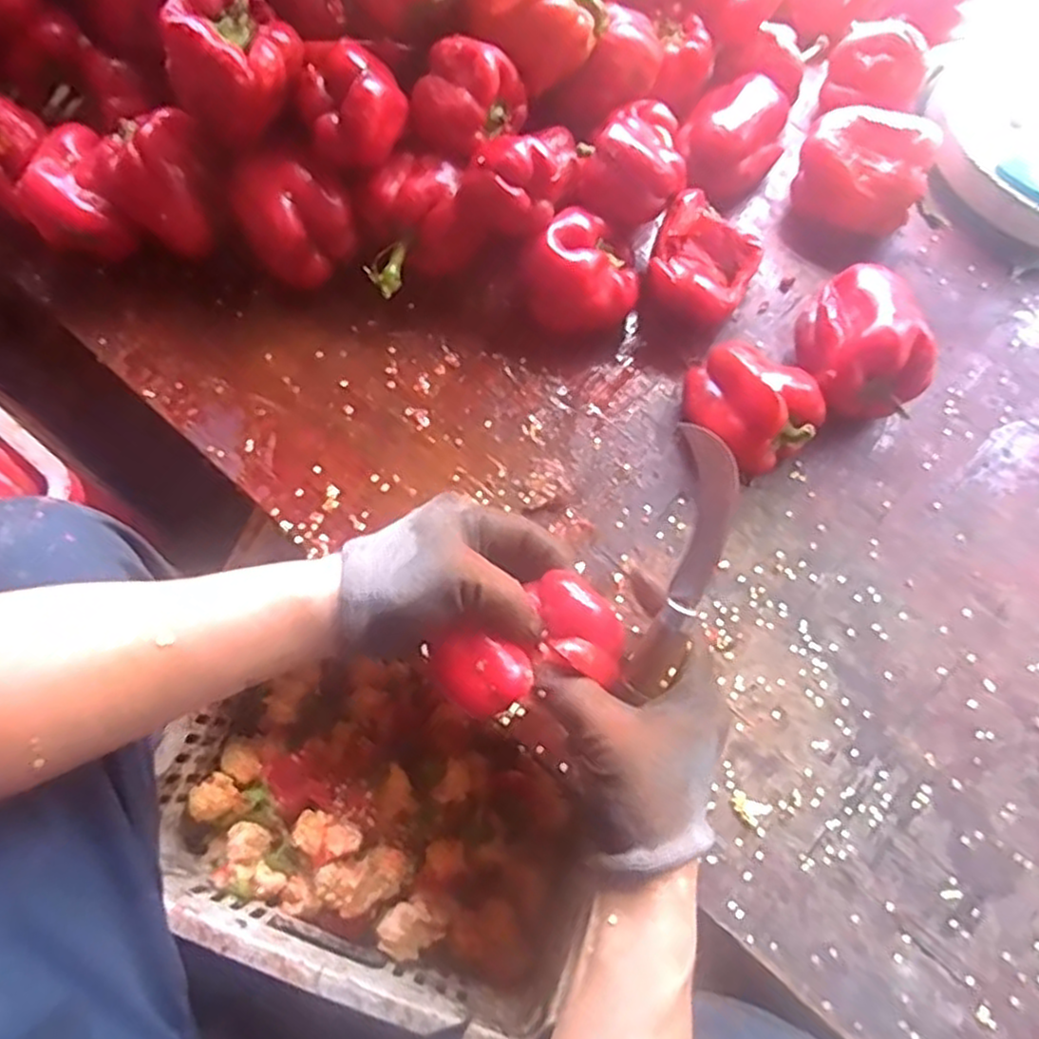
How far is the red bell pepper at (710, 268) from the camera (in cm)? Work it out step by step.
Edges: (726, 218), (670, 316)
Real size ≈ 8.5 cm
Size in pixels = √((726 - 670)² + (316 - 218)²) = 113 px
Focal length ≈ 750 px
Distance from the camera = focal length × real size / size in pixels = 750 × 8.5 / 113 = 56.4 cm
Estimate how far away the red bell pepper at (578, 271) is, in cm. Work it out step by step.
Edges: (577, 207), (577, 336)
Real size ≈ 9.6 cm
Size in pixels = 336 - 207 = 129 px
Distance from the camera = focal length × real size / size in pixels = 750 × 9.6 / 129 = 55.8 cm
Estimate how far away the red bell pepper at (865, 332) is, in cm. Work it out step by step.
Edges: (865, 263), (865, 421)
Real size ≈ 11.3 cm
Size in pixels = 421 - 263 = 158 px
Distance from the camera = focal length × real size / size in pixels = 750 × 11.3 / 158 = 53.6 cm
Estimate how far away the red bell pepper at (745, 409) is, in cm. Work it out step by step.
Edges: (710, 348), (810, 440)
Real size ≈ 9.6 cm
Size in pixels = √((810 - 710)² + (440 - 348)²) = 136 px
Distance from the camera = focal length × real size / size in pixels = 750 × 9.6 / 136 = 52.9 cm
